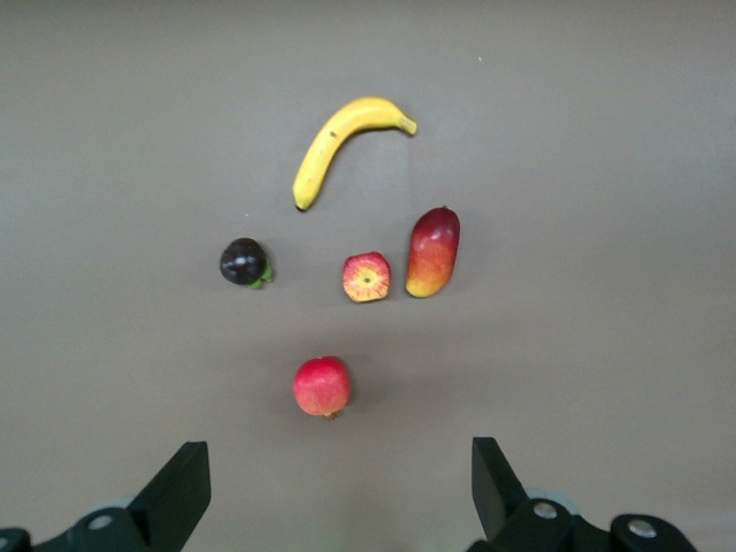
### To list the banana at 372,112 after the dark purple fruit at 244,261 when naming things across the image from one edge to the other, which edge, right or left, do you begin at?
left

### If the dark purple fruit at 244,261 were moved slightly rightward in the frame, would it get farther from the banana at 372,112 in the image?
no

